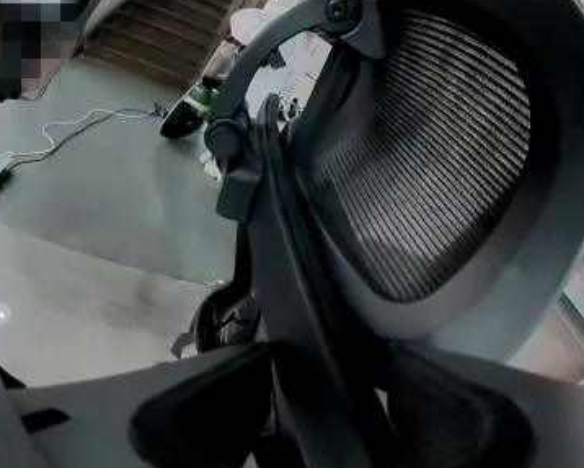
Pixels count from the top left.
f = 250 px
Prompt: Looking at this photo, is point x=178, y=167 or point x=146, y=189 farther from where the picture was taken? Tell me briefly.
Response: Between point x=146, y=189 and point x=178, y=167, the one that lies farther from the camera is point x=178, y=167.

Prompt: Which is further off, point x=103, y=142 or point x=108, y=304? Tell me briefly.
Response: Looking at point x=103, y=142 and point x=108, y=304, the one further back is point x=103, y=142.

Prompt: Which is further into the scene, point x=190, y=163 or point x=149, y=238? Tell me briefly.
Response: Seen from the camera, of point x=190, y=163 and point x=149, y=238 the further one is point x=190, y=163.

Prompt: Give me the depth of point x=159, y=287. Roughly is fine. Tell me briefly.
Response: Point x=159, y=287 appears at a camera distance of 94 cm.

